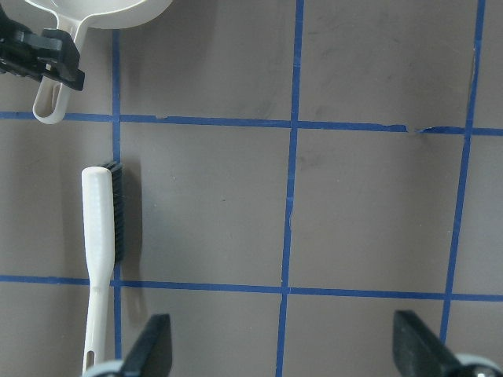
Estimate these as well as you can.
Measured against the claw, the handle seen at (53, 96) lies left.
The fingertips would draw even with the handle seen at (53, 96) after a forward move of 24.2cm.
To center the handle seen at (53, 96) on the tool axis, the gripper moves 22.7cm to the left and 13.5cm up.
